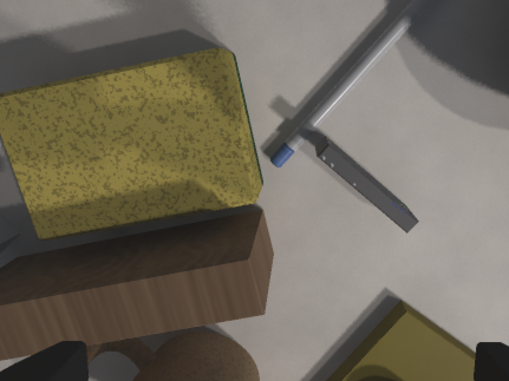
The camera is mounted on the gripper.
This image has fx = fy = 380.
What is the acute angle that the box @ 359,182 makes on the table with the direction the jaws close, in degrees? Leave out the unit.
40
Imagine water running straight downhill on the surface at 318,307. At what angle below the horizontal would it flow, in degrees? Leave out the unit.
0
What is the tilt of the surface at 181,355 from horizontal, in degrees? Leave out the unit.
83
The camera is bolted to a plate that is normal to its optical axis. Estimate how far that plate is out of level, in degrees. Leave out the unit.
19
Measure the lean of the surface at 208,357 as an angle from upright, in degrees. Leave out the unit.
7
